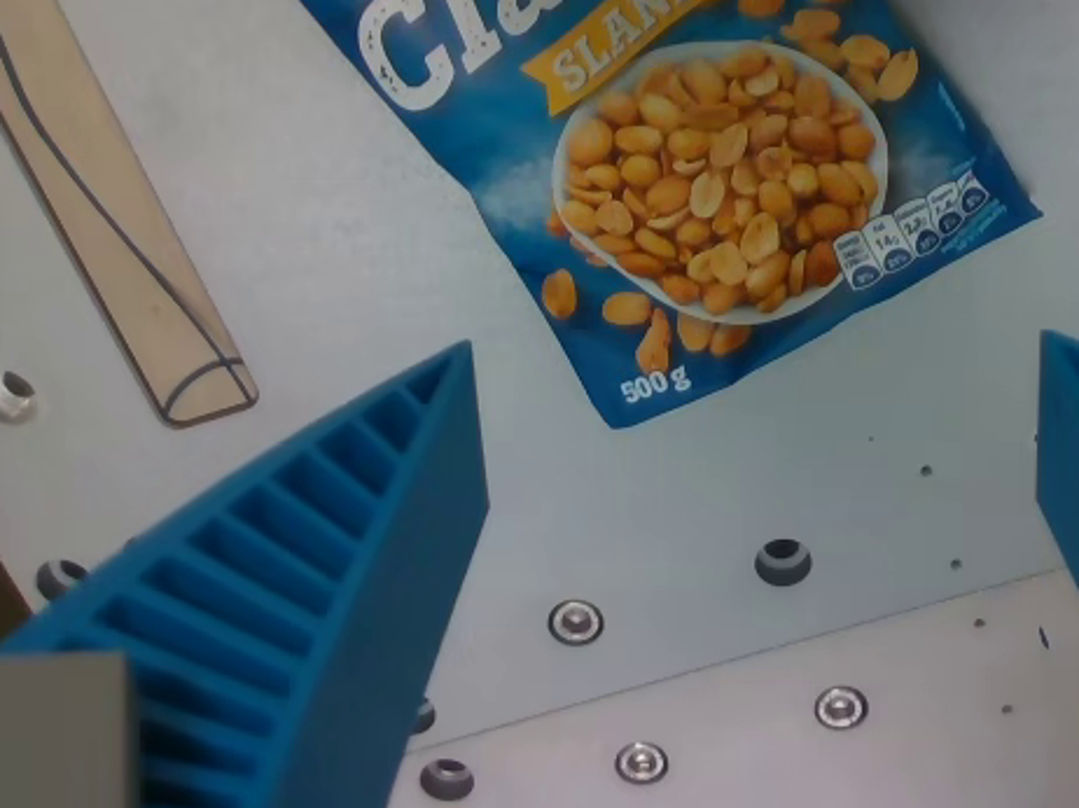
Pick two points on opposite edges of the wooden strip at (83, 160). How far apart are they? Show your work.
True span ≈ 3.1 cm
Edges: (33, 186), (127, 138)
Span in pixels = √((127 − 33)² + (186 − 138)²) = 106 px
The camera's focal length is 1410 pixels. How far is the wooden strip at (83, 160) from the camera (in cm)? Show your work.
Distance = focal length × true span ÷ span in pixels = 1410 × 3.1 ÷ 106 = 41.2 cm
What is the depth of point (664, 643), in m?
0.474
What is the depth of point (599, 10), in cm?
35.0
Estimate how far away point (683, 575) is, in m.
0.463
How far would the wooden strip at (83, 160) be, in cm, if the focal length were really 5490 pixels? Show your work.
Distance = focal length × true span ÷ span in pixels = 5490 × 3.1 ÷ 106 = 160.6 cm
